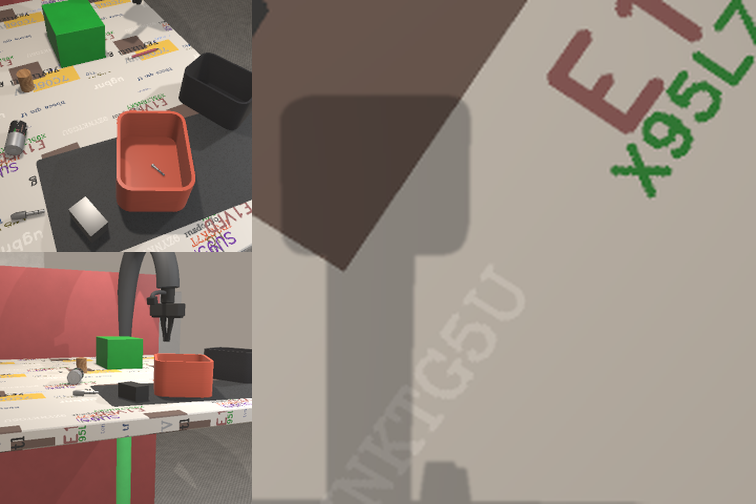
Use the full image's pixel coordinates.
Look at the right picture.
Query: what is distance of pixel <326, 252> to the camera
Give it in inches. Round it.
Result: Looking through the camera, pixel <326, 252> is about 8 inches away.
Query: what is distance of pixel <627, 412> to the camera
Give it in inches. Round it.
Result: Looking through the camera, pixel <627, 412> is about 9 inches away.
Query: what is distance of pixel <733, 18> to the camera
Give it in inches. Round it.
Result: Looking through the camera, pixel <733, 18> is about 8 inches away.
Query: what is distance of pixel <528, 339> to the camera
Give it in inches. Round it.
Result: Looking through the camera, pixel <528, 339> is about 9 inches away.
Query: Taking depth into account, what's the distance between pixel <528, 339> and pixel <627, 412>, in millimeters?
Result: From pixel <528, 339> to pixel <627, 412> it is 30 millimeters.
